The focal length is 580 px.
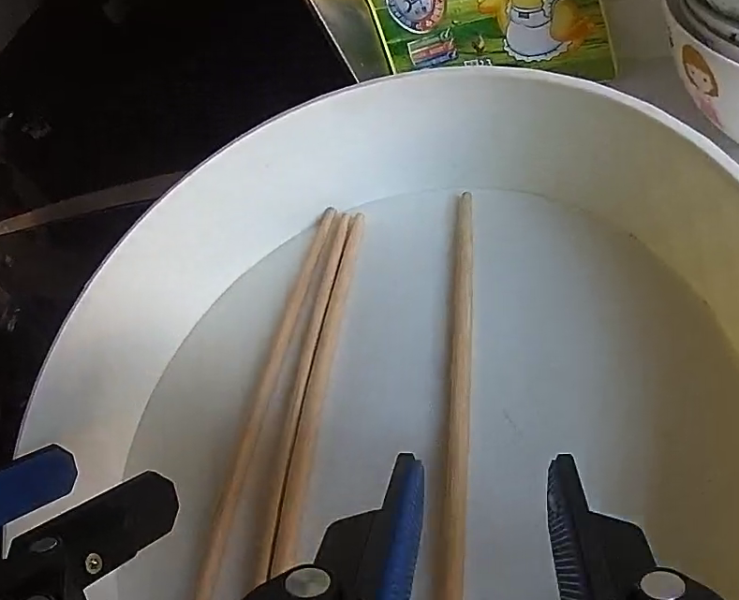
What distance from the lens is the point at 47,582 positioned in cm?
10.4

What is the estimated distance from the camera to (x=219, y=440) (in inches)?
9.09

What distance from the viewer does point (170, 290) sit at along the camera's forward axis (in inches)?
10.35

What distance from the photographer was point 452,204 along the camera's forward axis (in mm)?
238

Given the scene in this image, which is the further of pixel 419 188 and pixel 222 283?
pixel 222 283

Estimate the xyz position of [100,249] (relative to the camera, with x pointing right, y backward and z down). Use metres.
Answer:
(-0.224, -0.439, -0.044)

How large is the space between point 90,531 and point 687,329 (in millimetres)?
186

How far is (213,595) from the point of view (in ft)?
0.631

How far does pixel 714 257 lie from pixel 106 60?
13.85 inches

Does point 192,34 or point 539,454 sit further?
point 192,34

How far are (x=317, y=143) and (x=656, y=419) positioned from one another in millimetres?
172

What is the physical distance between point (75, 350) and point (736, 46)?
0.289m

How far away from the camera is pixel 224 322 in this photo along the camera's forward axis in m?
0.266

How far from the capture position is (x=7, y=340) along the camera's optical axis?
1.029 ft

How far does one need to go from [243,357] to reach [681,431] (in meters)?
0.178

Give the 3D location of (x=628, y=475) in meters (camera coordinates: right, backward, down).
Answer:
(0.075, -0.152, 0.052)

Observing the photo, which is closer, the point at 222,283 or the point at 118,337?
the point at 118,337

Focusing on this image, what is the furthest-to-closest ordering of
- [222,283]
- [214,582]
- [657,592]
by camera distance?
[222,283]
[214,582]
[657,592]

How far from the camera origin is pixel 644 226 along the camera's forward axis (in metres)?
0.183

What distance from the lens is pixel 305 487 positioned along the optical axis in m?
0.200

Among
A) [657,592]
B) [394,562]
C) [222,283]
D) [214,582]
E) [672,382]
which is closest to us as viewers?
[657,592]

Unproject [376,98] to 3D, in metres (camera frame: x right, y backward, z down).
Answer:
(0.000, -0.220, -0.080)

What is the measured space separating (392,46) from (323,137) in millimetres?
110
